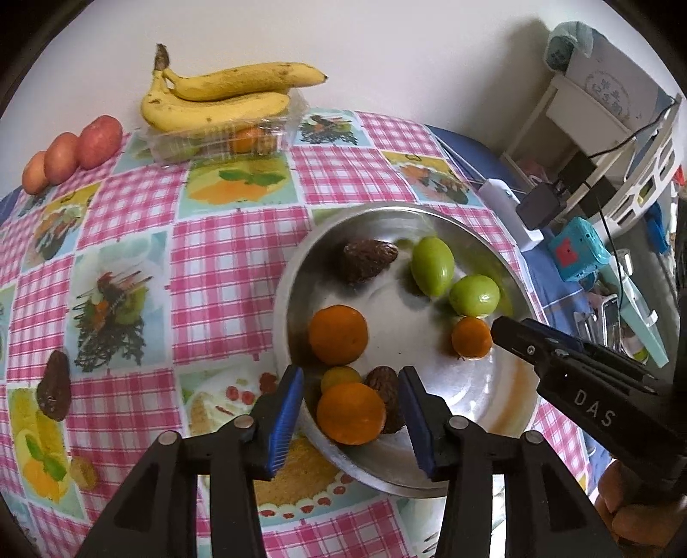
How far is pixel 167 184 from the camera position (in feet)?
0.699

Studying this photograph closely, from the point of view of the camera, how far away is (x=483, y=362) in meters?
0.216

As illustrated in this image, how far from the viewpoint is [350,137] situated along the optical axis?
326 millimetres

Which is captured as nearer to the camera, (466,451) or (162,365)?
(466,451)

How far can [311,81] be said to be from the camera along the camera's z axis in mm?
231

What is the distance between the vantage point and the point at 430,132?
15.26 inches

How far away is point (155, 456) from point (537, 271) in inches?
16.21

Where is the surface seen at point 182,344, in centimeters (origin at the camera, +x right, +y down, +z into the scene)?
(-11.9, 3.1, 16.2)

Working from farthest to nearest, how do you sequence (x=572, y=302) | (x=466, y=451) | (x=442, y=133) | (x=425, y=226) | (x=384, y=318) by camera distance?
(x=442, y=133) > (x=572, y=302) > (x=425, y=226) > (x=384, y=318) > (x=466, y=451)

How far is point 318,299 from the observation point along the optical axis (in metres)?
0.196

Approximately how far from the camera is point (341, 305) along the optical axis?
17.2 cm

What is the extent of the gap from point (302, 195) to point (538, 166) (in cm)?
58.1

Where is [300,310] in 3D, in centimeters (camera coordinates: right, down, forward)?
(-3.2, 0.6, 17.7)

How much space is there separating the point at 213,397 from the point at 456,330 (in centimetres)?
19.1

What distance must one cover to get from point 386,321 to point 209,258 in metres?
0.153

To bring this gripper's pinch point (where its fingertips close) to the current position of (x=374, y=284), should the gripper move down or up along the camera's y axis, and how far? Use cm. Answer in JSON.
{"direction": "up", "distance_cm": 4.9}

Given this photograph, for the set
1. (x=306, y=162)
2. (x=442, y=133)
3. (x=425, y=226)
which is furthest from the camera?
(x=442, y=133)

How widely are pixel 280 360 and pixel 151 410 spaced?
0.108 m

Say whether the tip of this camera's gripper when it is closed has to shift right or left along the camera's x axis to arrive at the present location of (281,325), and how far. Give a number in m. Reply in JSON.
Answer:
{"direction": "left", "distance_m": 0.039}

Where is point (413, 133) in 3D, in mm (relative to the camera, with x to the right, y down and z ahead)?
(111, -285, 372)

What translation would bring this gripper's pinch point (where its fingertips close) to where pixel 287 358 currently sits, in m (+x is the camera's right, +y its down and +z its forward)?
(-0.034, -0.002, 0.015)

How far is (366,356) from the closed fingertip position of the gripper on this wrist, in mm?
64

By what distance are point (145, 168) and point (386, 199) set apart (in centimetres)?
29.7

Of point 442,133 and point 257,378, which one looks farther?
point 442,133

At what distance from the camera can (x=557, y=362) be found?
0.074m

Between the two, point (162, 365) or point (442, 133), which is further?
point (442, 133)

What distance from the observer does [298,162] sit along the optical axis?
0.268m
